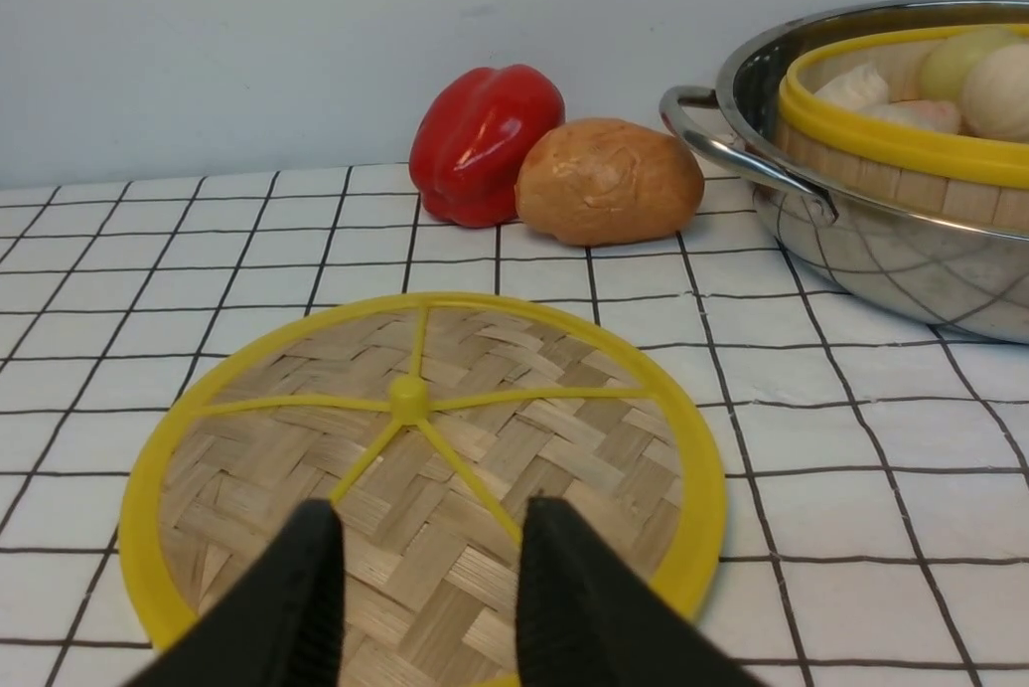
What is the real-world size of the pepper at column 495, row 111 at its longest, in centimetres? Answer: around 9 centimetres
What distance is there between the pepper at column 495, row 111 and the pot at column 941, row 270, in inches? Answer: around 8 inches
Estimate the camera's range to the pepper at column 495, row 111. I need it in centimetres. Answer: around 45 centimetres
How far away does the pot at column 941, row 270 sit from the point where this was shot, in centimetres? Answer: around 36 centimetres
